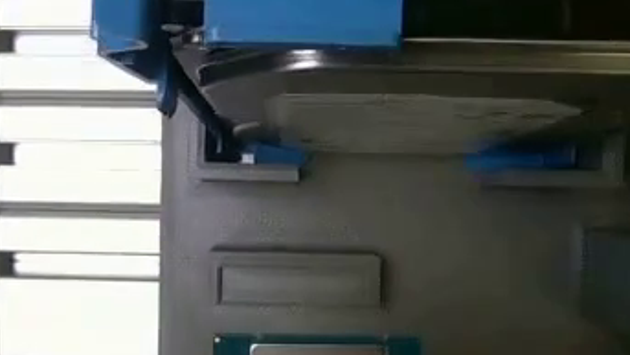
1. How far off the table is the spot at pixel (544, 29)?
Approx. 15.1 centimeters
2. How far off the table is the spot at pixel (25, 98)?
Approx. 0.0 centimeters
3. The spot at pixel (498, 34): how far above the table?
Approx. 15.1 centimeters
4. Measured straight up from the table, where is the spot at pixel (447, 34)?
Approx. 15.1 centimeters
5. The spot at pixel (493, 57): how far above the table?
Approx. 14.8 centimeters
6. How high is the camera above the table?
Approx. 25.1 centimeters
